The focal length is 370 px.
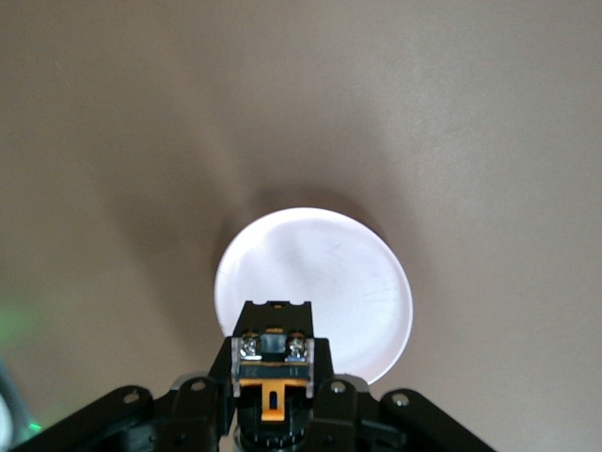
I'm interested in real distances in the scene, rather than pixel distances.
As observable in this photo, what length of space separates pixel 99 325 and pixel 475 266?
0.407 metres

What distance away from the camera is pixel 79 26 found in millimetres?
351

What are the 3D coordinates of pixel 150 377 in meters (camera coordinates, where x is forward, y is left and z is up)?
(0.416, 0.176, -0.172)

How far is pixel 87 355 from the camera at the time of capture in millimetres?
431

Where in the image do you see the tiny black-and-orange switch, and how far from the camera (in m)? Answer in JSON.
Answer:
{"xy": [272, 363], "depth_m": 0.128}

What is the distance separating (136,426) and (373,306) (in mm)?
261

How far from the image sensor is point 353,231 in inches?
12.78

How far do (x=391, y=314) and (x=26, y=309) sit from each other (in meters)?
0.431

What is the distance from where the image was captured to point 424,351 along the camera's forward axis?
33.8 cm

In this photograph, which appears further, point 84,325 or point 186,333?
point 84,325

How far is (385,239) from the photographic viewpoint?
12.81 inches

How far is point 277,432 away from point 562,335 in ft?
0.961

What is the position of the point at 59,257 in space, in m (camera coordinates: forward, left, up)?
(0.412, 0.278, -0.034)

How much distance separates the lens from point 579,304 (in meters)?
0.300

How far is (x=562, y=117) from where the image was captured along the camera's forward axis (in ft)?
0.907

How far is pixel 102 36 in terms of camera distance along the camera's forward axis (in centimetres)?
34.8

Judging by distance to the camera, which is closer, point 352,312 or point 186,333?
point 352,312

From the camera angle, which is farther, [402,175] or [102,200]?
[102,200]
